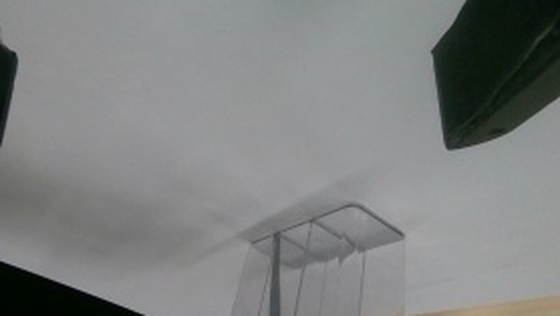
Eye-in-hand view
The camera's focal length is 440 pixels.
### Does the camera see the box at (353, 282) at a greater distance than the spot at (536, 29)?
Yes.

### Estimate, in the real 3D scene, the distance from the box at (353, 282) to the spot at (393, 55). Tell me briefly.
~14 cm

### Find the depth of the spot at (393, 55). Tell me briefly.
20 cm.

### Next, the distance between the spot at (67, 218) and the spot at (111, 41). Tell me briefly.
About 26 cm, straight-line.

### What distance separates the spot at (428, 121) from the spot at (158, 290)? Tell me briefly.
Around 43 cm, point to point.

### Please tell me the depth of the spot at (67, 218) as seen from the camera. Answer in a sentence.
That's 42 cm.

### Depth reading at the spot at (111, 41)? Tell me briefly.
Roughly 22 cm.

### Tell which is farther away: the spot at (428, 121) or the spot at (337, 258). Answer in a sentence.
That would be the spot at (337, 258).

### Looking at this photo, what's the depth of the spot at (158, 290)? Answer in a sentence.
The depth is 54 cm.

